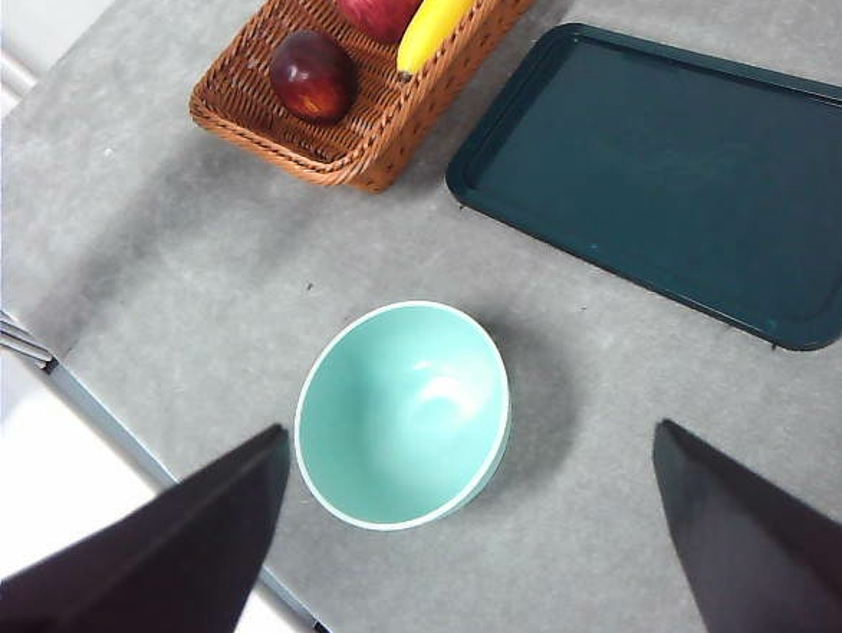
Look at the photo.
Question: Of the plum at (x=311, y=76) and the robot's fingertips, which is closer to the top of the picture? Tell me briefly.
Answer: The plum at (x=311, y=76) is closer to the top edge than the robot's fingertips.

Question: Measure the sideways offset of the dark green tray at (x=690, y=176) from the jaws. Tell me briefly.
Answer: Something like 134 mm to the right.

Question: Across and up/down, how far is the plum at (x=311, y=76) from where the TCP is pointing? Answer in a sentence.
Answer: Go 118 mm to the left and 43 mm up.

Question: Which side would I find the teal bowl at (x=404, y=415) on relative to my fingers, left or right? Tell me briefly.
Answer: Left, as far as I can tell.

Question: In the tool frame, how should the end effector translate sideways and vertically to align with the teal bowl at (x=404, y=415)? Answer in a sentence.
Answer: The in-plane displacement from the gripper axis to the teal bowl at (x=404, y=415) amounts to 40 mm to the left and 139 mm down.

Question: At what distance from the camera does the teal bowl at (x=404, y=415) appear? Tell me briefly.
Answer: Roughly 386 mm from the viewpoint.

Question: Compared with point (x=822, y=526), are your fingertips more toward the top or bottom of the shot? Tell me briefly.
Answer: The fingertips are closer to the top edge than point (x=822, y=526).

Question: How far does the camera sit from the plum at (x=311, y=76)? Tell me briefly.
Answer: Roughly 478 mm from the viewpoint.

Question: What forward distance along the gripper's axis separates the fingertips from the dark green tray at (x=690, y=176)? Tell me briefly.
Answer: 291 mm along the approach axis.

